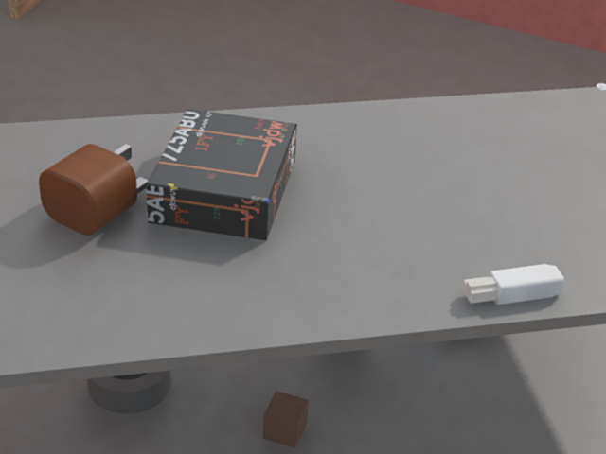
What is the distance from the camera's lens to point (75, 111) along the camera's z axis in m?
3.22

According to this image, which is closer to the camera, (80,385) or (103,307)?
(103,307)

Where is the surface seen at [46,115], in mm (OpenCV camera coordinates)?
(-744, -323, 3189)

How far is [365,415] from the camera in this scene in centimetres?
69.2

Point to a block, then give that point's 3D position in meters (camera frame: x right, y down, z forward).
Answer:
[285,419], at (-0.010, 0.115, 0.657)

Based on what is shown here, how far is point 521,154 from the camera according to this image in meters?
0.70

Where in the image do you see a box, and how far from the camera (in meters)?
(222,174), 0.619 meters

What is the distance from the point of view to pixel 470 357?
0.74m

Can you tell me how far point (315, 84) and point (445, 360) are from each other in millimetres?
2733

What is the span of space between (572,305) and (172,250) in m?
0.22

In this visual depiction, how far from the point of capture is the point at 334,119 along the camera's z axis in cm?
72.6

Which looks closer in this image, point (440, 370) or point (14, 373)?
point (14, 373)

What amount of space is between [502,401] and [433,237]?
145 mm

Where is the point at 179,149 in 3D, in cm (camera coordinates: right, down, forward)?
(-7.2, -4.5, 63.7)

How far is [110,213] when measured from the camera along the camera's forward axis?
60.8cm

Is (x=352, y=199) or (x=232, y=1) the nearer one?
(x=352, y=199)

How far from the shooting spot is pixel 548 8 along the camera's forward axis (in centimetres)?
369.2

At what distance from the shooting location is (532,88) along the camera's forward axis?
3463mm

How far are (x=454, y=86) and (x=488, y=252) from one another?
9.484 feet
